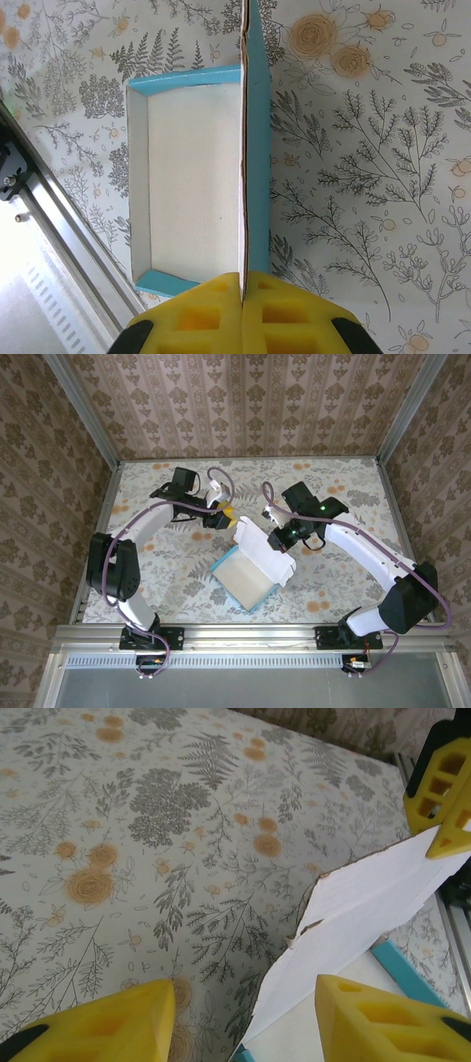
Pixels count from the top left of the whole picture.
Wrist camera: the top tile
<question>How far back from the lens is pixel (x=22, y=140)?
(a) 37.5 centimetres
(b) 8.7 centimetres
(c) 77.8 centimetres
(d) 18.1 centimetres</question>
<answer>(a) 37.5 centimetres</answer>
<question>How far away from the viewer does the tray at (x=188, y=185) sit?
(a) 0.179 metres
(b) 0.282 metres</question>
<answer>(b) 0.282 metres</answer>
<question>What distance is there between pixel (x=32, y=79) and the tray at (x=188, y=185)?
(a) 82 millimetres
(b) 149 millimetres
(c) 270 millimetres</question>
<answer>(c) 270 millimetres</answer>
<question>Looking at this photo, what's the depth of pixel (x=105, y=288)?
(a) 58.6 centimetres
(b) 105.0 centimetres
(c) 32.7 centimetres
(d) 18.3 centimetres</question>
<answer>(c) 32.7 centimetres</answer>
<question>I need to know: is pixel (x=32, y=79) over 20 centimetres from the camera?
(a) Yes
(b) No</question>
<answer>(a) Yes</answer>
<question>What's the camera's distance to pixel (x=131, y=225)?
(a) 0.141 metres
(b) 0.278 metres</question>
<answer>(b) 0.278 metres</answer>
